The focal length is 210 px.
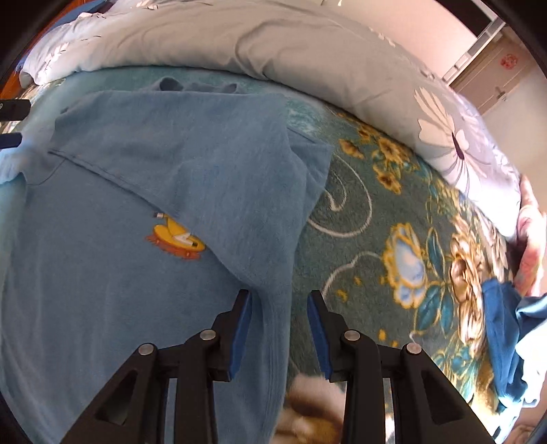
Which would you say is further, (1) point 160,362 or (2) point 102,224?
(2) point 102,224

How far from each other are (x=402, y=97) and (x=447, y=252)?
0.753ft

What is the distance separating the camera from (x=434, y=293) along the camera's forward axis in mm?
185

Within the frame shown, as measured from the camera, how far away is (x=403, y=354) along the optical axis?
2.47 inches

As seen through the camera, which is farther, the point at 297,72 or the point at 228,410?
the point at 297,72

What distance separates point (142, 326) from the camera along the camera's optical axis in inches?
4.64

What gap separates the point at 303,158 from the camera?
0.188 m

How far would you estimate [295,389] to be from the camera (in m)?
0.127

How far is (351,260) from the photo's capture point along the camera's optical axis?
0.569 feet

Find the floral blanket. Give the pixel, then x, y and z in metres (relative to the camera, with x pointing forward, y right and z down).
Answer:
(392, 222), at (0.201, 0.124, -0.014)

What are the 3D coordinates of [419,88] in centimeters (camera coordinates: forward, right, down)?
(24.6, 26.4, -27.2)

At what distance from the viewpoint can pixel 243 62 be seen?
20.2cm

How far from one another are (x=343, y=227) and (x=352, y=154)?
3.86 inches

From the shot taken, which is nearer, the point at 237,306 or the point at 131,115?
the point at 237,306

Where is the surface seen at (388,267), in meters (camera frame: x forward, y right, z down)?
(0.181, 0.107, 0.031)

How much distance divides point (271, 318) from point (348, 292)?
0.070 m

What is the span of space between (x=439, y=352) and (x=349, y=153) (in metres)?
0.262

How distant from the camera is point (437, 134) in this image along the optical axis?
8.45 inches
